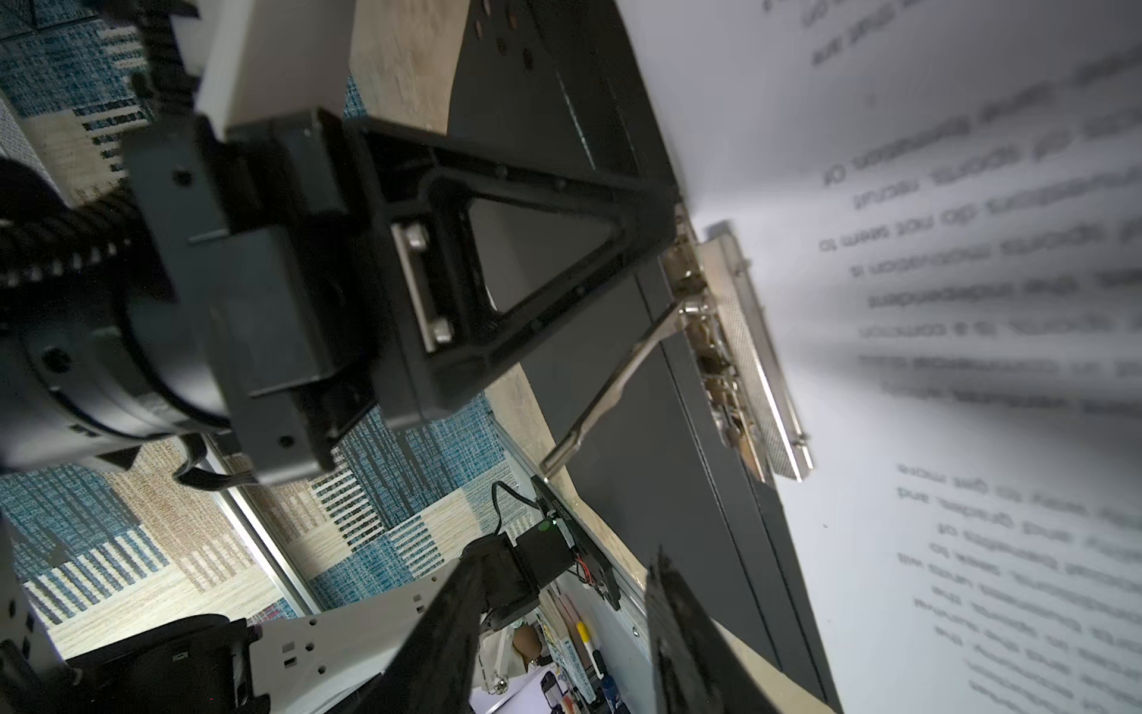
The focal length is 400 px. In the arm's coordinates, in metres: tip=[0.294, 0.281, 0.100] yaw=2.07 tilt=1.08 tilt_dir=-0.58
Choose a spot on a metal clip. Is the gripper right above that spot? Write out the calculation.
Metal clip: at (760, 359)
Spot straight below the gripper: (778, 423)
Error right in the image ≈ -0.014 m
Error up in the image ≈ 0.014 m
Image right, in the arm's axes = (cos(yaw), sin(yaw)) = (cos(2.07), sin(2.07)) = (-0.479, 0.878)
Image up, in the arm's axes = (-sin(yaw), cos(yaw)) = (-0.878, -0.479)
Move = error right × image right + error up × image up = -0.014 × (-0.479, 0.878) + 0.014 × (-0.878, -0.479) = (-0.006, -0.019) m
Goal = tip + move = (0.294, 0.281) + (-0.006, -0.019) = (0.288, 0.262) m
Length of the move = √((-0.006)² + (-0.019)²) = 0.01992 m
Lined up (within 0.02 m)? 0.01992 < 0.02, so yes
